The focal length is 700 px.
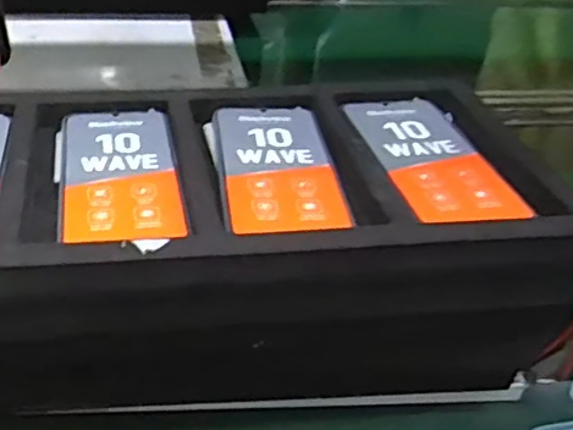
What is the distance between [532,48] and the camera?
72.14 inches

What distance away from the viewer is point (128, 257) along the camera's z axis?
37.5 cm

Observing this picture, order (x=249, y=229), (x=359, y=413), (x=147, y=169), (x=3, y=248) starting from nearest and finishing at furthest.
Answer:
1. (x=3, y=248)
2. (x=249, y=229)
3. (x=147, y=169)
4. (x=359, y=413)

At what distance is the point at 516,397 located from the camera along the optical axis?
1.800 feet

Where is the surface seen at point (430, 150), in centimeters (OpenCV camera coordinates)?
(10.0, -4.5, 52.3)

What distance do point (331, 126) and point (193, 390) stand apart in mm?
215

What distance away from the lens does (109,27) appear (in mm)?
1101

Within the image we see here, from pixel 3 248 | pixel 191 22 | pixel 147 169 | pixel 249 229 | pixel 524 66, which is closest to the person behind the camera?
pixel 3 248

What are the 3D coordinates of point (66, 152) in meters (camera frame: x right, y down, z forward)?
(-0.153, -0.044, 0.472)

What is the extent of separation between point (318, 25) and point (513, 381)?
95.7 cm

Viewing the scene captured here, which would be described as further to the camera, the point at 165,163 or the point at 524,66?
the point at 524,66

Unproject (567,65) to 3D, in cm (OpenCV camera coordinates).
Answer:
(61.1, -32.9, 167.8)

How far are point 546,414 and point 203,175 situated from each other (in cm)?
29.9

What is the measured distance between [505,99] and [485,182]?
23.50 inches

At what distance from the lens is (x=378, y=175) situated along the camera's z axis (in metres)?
0.47

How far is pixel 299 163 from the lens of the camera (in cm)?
49.3

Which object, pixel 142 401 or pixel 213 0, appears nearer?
pixel 142 401

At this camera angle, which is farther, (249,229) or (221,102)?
(221,102)

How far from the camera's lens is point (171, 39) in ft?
3.53

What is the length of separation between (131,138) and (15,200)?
0.11m

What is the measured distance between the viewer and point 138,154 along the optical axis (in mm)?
481

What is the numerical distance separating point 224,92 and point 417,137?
0.499 feet

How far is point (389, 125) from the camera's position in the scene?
1.802 ft
